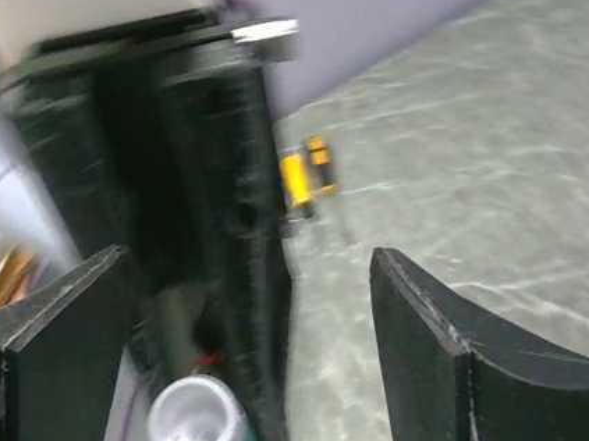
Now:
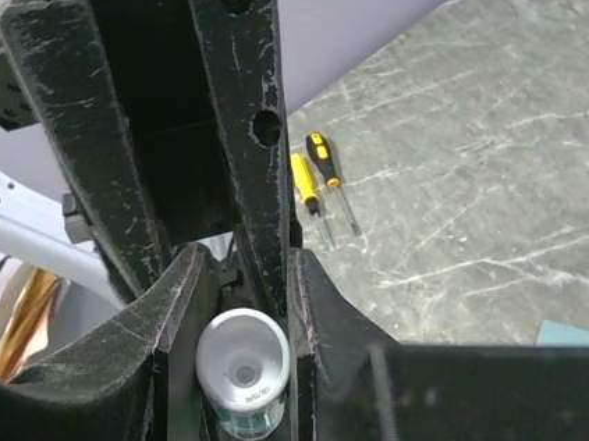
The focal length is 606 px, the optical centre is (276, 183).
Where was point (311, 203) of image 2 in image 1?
[304, 208]
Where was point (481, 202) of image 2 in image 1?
[475, 226]
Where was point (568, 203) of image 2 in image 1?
[561, 237]
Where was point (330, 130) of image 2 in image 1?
[328, 135]
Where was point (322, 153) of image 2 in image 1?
[319, 159]
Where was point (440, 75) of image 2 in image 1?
[444, 94]
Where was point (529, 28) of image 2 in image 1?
[535, 58]
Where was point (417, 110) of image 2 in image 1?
[417, 126]
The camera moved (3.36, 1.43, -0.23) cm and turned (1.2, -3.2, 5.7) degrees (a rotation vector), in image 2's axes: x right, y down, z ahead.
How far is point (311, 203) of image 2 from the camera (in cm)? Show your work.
Match in image 1: (304, 208)
Lens distortion: small
Without the rotation = (304, 208) rotated by (-1.2, 3.2, -5.7) degrees = (341, 216)
Parallax in x = 341 - 311 = 30 px
Pixels from centre = 341 - 276 = 65 px
Depth = (focal length * move right - pixels from centre * move ahead) / parallax = (606 * 3.36 - 65 * (-0.23)) / 30 = (2036.16 - (-14.95)) / 30 = 2051.11 / 30 = 68.4 cm
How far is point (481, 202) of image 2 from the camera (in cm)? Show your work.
Match in image 1: (475, 226)
Lens distortion: small
Without the rotation = (475, 226) rotated by (-1.2, 3.2, -5.7) degrees = (518, 218)
Parallax in x = 518 - 481 = 37 px
Pixels from centre = 518 - 276 = 242 px
Depth = (focal length * move right - pixels from centre * move ahead) / parallax = (606 * 3.36 - 242 * (-0.23)) / 37 = (2036.16 - (-55.66)) / 37 = 2091.82 / 37 = 56.5 cm
